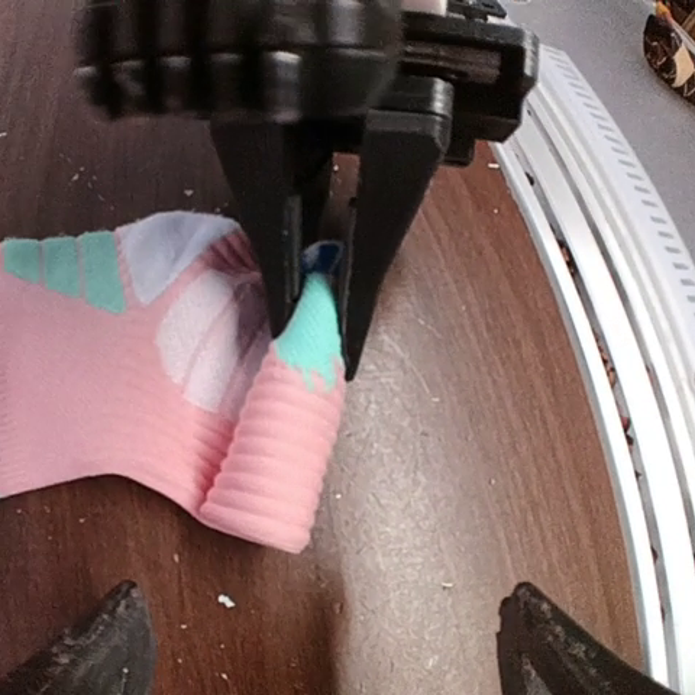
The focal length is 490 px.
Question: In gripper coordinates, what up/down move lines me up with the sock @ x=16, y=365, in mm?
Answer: Up: 31 millimeters.

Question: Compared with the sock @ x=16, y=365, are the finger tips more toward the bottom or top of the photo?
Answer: Bottom.

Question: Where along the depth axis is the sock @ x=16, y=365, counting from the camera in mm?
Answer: 133 millimeters.

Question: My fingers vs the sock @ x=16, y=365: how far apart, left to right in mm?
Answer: Left: 98 millimeters.

